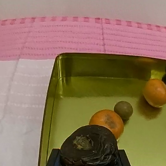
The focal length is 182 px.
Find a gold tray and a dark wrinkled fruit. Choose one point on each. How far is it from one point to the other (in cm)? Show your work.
Gold tray: at (54, 72), depth ≈ 23.1 cm
Dark wrinkled fruit: at (89, 155), depth ≈ 10.5 cm
Gap in the image plane ≈ 8.5 cm
Depth gap = 23.1 - 10.5 = 12.6 cm
Straight-line distance = √(gap in the image plane² + depth gap²) = √(8.5² + 12.6²) = 15.2 cm
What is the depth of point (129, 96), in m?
0.269
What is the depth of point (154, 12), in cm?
37.4
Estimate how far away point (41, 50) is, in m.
0.322
